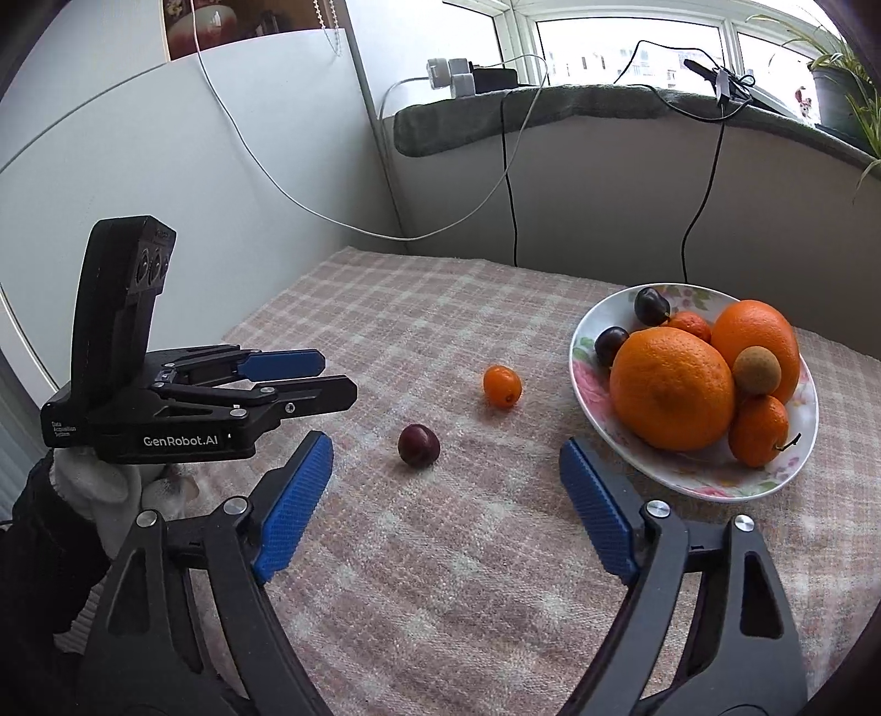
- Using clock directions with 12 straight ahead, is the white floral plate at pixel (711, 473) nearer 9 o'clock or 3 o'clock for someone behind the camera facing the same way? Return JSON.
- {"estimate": "3 o'clock"}
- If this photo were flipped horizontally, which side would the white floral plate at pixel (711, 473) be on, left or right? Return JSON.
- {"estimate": "left"}
